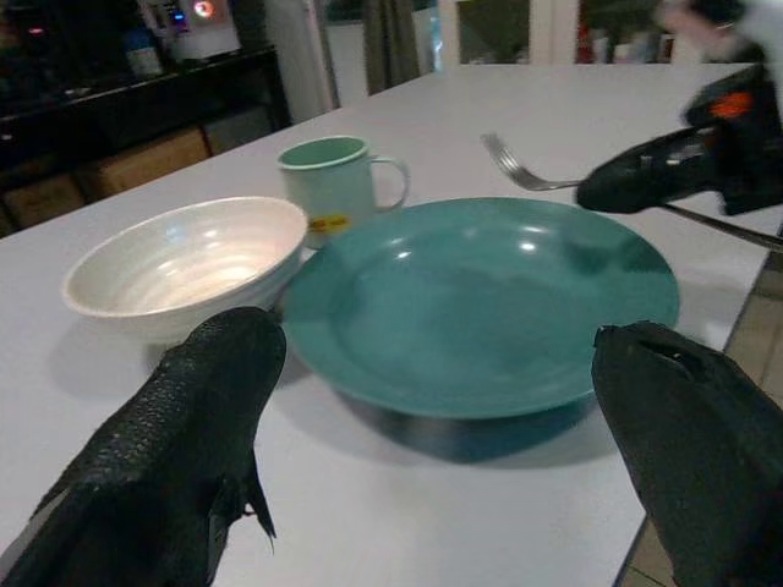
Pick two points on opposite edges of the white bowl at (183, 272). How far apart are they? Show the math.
Real span ≈ 13.7 cm
Opposite edges: (78, 312), (306, 226)
Span in the image = √((306 − 78)² + (312 − 226)²) = 244 px
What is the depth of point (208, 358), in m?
0.07
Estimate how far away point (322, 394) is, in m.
0.27
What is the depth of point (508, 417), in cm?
24.2
